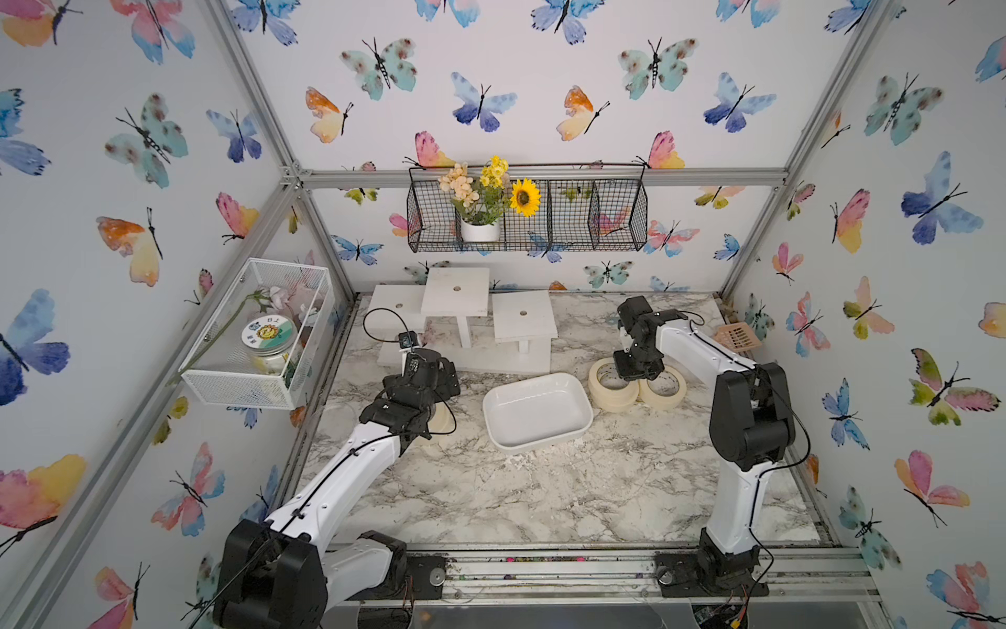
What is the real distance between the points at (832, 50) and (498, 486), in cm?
110.5
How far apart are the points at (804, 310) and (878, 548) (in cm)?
49.4
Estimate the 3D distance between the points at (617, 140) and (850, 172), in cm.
55.5
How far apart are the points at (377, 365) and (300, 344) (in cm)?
37.4
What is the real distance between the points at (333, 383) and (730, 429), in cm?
92.2
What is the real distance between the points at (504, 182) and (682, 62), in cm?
43.0
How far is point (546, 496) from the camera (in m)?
0.854
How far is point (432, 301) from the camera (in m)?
0.900
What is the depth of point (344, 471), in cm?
49.0
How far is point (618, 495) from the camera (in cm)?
85.4
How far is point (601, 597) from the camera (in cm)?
73.7
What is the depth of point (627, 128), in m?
0.893
